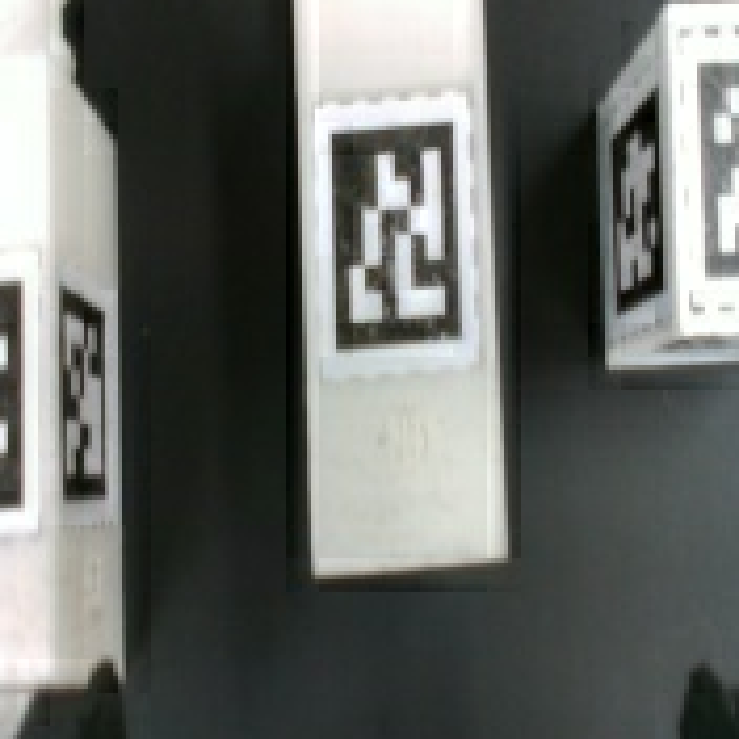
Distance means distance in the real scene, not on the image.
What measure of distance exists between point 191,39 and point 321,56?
4.3 centimetres

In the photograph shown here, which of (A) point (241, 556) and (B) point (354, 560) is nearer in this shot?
(B) point (354, 560)

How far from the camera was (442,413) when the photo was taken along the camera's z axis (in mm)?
104

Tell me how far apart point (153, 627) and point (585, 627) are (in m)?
0.09

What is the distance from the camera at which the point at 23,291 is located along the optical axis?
0.340 ft

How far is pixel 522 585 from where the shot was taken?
0.435ft

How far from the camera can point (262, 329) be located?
13.5cm

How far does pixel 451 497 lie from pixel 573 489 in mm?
42

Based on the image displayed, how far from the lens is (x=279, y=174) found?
0.14m

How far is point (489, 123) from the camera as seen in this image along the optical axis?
0.14 metres

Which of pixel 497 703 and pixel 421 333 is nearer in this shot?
pixel 421 333

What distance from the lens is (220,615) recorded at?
13.1cm

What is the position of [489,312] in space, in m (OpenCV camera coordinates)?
(0.019, -0.005, 0.105)

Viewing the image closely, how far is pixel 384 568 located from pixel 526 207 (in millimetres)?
59

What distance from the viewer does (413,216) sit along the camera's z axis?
0.11 meters

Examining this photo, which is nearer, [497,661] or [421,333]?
[421,333]

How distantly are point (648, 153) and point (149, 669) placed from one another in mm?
108

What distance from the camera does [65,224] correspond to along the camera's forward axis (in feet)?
0.36

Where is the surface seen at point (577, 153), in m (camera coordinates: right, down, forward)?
(0.043, -0.025, 0.139)

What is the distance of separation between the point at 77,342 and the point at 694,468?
119 mm

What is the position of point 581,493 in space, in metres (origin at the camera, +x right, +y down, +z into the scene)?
(0.043, 0.014, 0.134)
